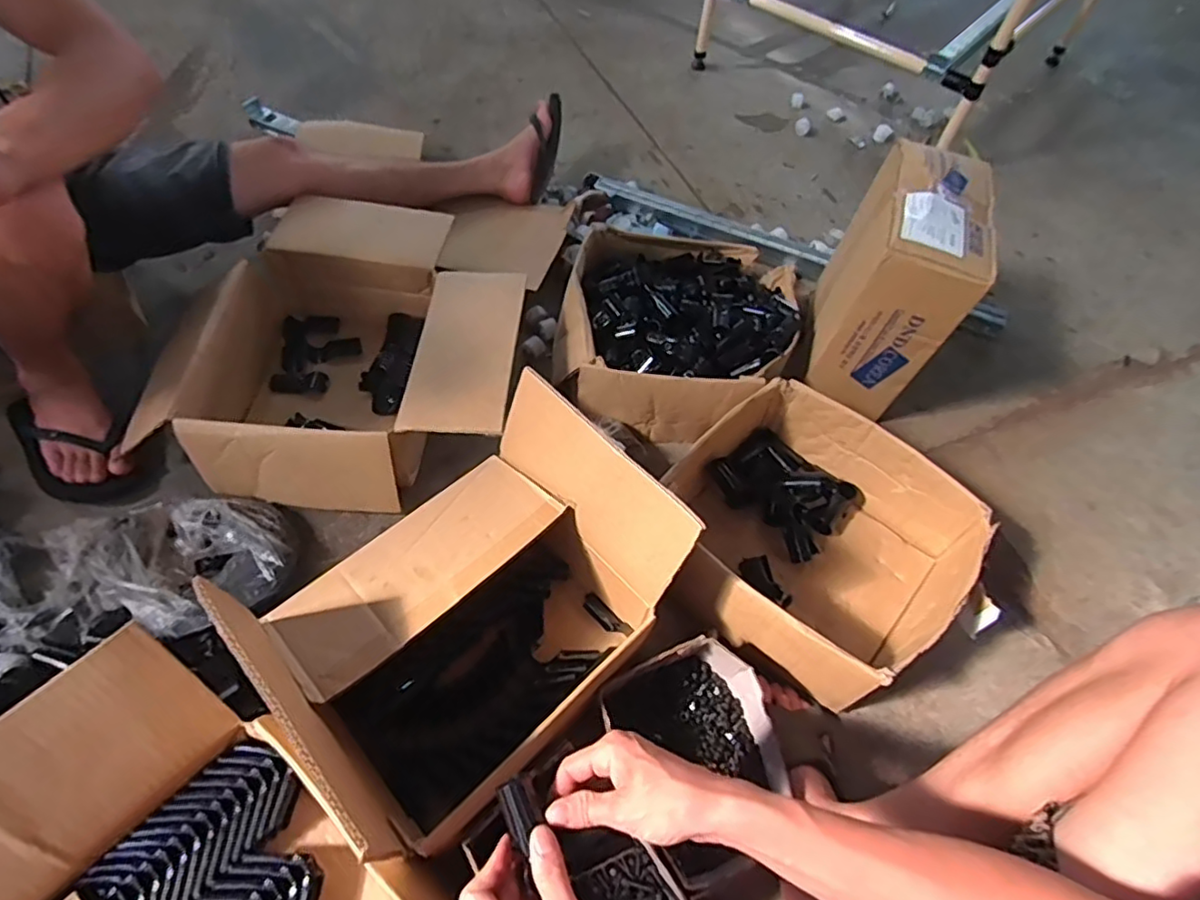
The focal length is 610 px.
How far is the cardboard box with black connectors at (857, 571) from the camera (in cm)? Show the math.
Opposite edges: (686, 453), (944, 634)
Physical size ≈ 40.9 cm
Size in the image = √((944 − 686)² + (634 − 453)²) = 315 px
Distance = focal length × physical size / size in the image = 610 × 40.9 / 315 = 79.2 cm
